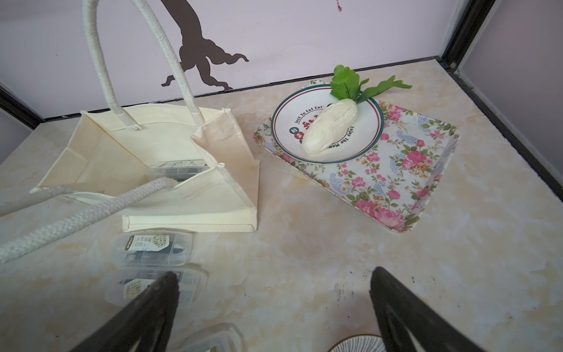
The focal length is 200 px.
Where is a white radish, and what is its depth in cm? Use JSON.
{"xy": [327, 130], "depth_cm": 32.1}
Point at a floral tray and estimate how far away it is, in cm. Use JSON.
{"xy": [386, 182], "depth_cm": 30.6}
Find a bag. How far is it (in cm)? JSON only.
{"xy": [122, 140], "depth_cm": 31.0}
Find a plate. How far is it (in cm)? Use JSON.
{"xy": [302, 106], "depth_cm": 41.8}
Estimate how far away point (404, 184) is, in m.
0.300
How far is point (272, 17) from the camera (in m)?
0.442
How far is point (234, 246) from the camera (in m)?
0.294
